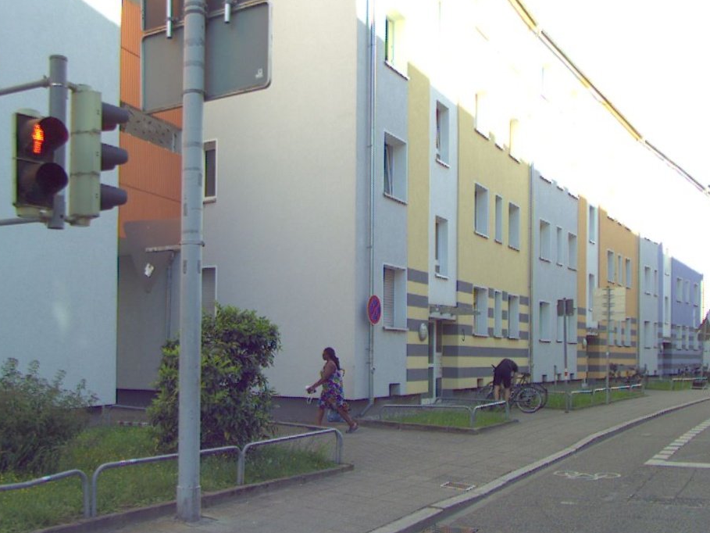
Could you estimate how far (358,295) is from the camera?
1584cm

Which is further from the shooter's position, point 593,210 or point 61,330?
point 593,210

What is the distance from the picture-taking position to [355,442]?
39.9 ft

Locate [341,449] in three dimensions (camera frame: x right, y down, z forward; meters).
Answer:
(-0.21, 2.67, 11.56)

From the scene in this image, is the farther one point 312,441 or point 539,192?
point 539,192

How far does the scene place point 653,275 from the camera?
44.6 m

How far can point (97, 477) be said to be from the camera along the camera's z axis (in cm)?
717

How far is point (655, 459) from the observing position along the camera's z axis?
1186cm

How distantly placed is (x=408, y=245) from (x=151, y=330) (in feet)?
20.8

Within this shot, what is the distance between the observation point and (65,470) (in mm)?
7177

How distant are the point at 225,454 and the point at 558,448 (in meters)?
6.37

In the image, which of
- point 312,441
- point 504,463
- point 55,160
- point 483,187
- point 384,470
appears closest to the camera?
point 55,160

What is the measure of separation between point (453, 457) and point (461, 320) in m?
9.92

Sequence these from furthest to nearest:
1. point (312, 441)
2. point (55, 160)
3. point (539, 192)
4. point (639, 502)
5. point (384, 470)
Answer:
point (539, 192)
point (312, 441)
point (384, 470)
point (639, 502)
point (55, 160)

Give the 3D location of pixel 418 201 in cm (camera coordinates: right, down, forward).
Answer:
(146, -147, 1885)

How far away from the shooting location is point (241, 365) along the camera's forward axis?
9.28 meters

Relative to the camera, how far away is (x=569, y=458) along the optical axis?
40.1 ft

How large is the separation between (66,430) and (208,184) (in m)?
11.3

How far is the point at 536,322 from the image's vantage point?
28.9 meters

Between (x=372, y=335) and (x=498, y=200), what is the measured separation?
972 cm

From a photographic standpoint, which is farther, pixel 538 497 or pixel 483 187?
pixel 483 187

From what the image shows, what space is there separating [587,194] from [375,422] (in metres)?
21.9

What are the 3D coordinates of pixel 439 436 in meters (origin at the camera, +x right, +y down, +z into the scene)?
(1.46, 2.86, 13.49)
